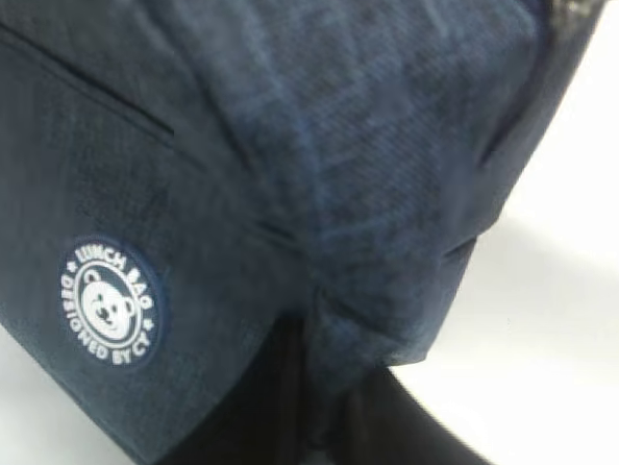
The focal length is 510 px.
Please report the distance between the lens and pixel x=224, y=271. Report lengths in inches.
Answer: About 4.4 in.
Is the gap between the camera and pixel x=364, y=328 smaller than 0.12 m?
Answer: yes
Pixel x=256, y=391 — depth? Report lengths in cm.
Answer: The camera is 8.7 cm from pixel x=256, y=391.
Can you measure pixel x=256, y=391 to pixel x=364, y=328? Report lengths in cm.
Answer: 2.4 cm or so.
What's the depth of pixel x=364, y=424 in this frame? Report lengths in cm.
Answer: Roughly 7.7 cm from the viewpoint.
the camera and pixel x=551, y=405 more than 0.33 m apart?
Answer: no
